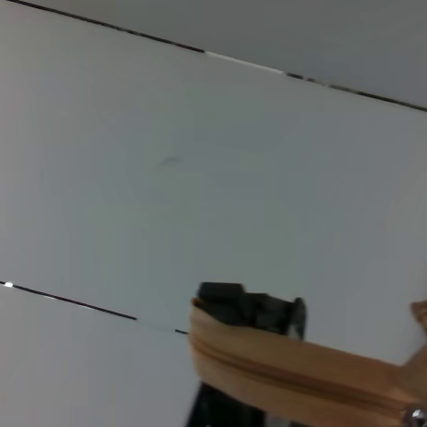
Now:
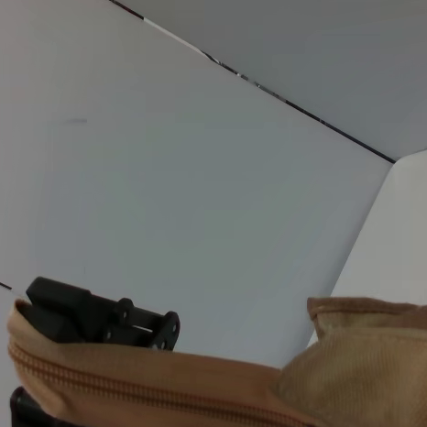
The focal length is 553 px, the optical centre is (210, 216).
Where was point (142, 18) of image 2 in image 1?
[203, 52]
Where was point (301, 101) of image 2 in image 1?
[372, 88]
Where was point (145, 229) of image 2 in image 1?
[248, 243]
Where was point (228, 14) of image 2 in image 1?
[284, 27]
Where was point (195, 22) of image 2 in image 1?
[255, 42]
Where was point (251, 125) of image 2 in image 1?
[328, 124]
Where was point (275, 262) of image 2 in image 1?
[381, 249]
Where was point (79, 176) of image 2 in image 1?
[179, 207]
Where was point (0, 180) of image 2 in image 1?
[113, 226]
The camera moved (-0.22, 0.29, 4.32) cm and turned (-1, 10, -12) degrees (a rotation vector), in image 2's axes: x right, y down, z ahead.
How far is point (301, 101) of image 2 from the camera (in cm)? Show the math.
Same point in image 1: (372, 88)
Lens distortion: small
Corrected for the turn = (372, 88) rotated by (1, -10, 12) degrees = (295, 108)
Shift in y = 108 - 101 = 7 px, too small to triangulate
Depth by eye ≈ 78.7 cm
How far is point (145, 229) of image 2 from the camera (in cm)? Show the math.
Same point in image 1: (248, 243)
Lens distortion: small
Corrected for the turn = (248, 243) rotated by (1, -10, 12) degrees = (146, 231)
Shift in y = 231 - 229 = 2 px, too small to triangulate
Depth by eye ≈ 77.6 cm
